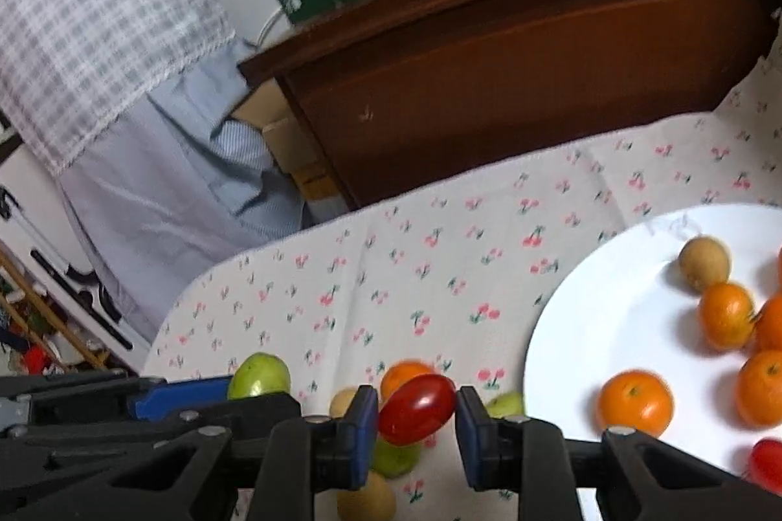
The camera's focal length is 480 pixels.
Query: From the red cherry tomato located at (421,405) to the dark wooden headboard located at (573,32): what is the 3D move in camera-relative left/right, up/down and forward/back? A rough figure will do.
Result: Right 122 millimeters, up 233 millimeters, forward 183 millimeters.
Query: Within the camera frame, is the dark wooden headboard located at (573,32) situated up or down from the green fruit located at (263,373)?
Result: Up.
Query: Would you say the dark wooden headboard located at (573,32) is closer to the viewer than the green fruit located at (263,373), or farther from the viewer?
Result: Farther.
Query: The plate located at (623,309) is fixed in place. Closer to the camera or farther from it: which way does the red cherry tomato located at (421,405) have to go to reach it?
Result: Farther.
Query: Assuming the plate located at (623,309) stays put, should the dark wooden headboard located at (573,32) be carried down or up in the picture to reach it?
Result: Down.
Query: Against the green fruit located at (263,373), is the plate located at (623,309) positioned right or left in this shot?
Result: Right.
